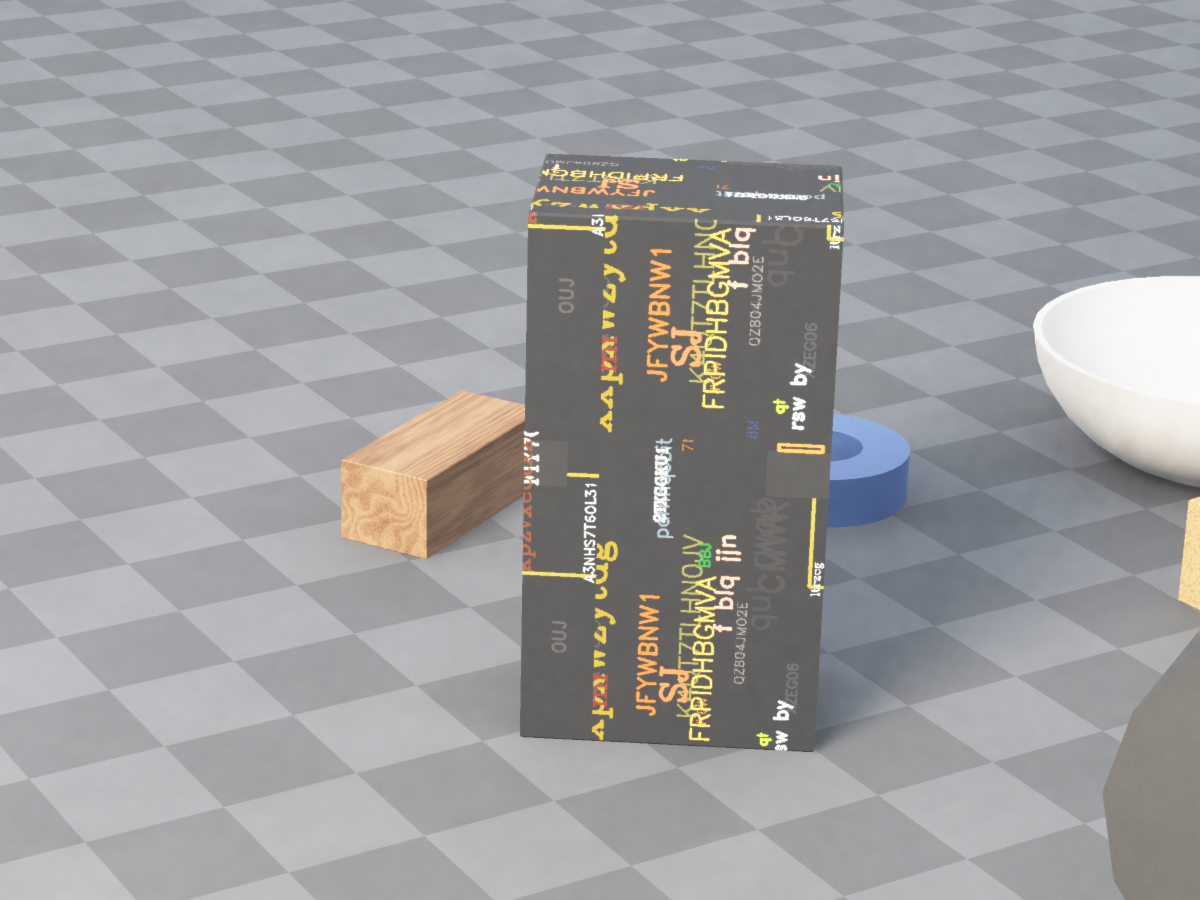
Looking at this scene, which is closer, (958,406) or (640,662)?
(640,662)

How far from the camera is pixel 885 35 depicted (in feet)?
5.872

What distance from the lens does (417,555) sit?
1.073 meters

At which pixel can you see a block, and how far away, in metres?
[435, 475], 1.065 metres

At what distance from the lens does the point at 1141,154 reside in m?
1.570

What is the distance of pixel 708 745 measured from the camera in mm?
944

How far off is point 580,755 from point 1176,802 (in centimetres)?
30.0

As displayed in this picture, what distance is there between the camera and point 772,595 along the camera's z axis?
92.3cm

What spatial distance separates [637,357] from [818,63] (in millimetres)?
858

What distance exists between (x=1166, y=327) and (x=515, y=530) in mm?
303

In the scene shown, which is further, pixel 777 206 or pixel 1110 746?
pixel 1110 746

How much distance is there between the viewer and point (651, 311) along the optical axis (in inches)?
35.10

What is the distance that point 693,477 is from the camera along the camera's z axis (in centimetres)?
91.0

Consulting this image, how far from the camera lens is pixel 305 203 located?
1.457m

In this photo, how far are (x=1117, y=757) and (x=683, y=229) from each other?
0.863 ft

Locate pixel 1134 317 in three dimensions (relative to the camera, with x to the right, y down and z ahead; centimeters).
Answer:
(21.7, -5.4, 122.6)

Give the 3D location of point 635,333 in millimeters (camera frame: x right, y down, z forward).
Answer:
(11, -35, 894)

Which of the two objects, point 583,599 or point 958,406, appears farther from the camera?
point 958,406
